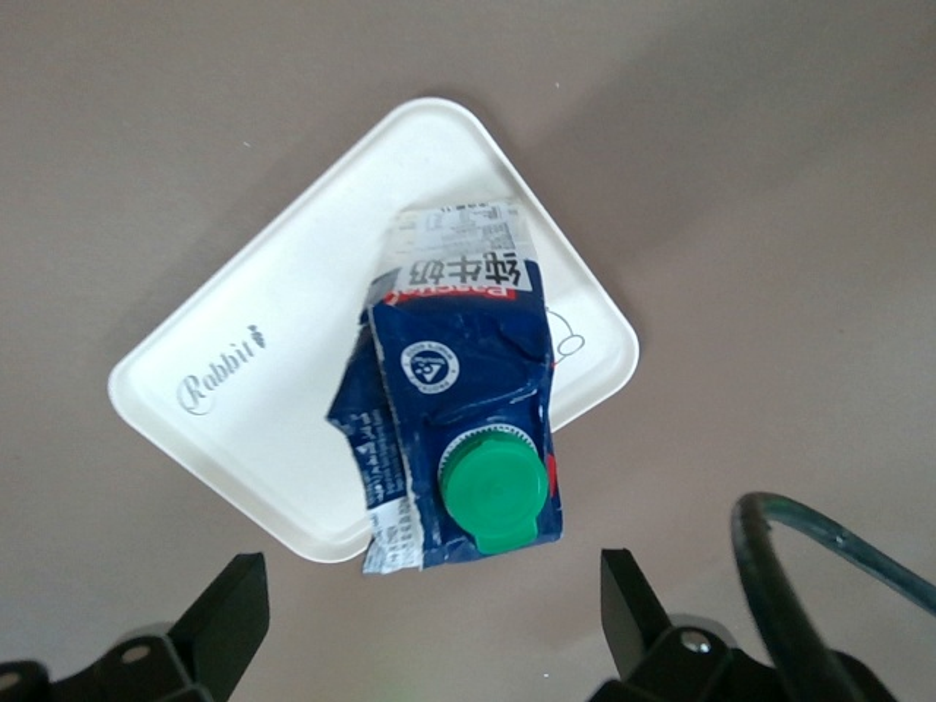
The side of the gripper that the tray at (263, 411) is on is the left.
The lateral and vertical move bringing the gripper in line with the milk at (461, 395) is zero inches right and two inches up.
